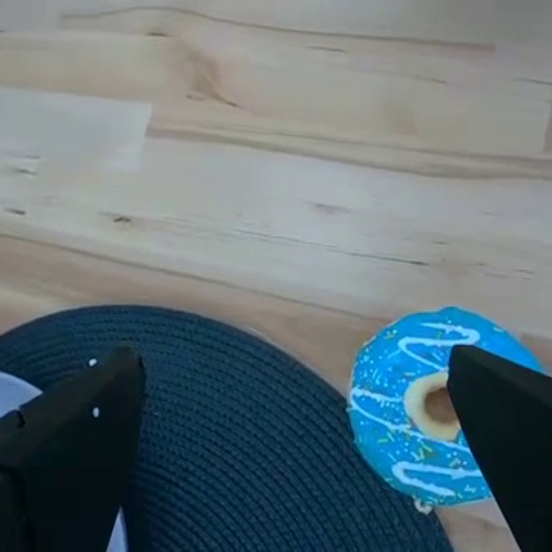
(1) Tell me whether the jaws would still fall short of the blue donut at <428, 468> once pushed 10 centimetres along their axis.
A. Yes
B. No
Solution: B. No
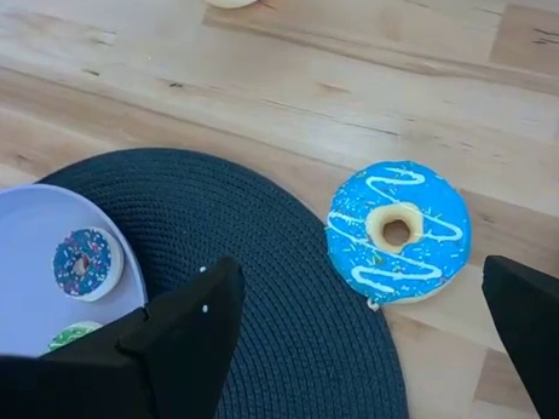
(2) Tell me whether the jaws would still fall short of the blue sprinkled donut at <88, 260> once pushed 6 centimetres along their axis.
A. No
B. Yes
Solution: B. Yes
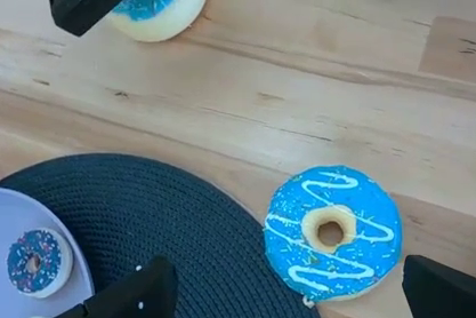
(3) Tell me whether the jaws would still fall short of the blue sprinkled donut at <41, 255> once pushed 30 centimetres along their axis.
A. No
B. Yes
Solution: A. No
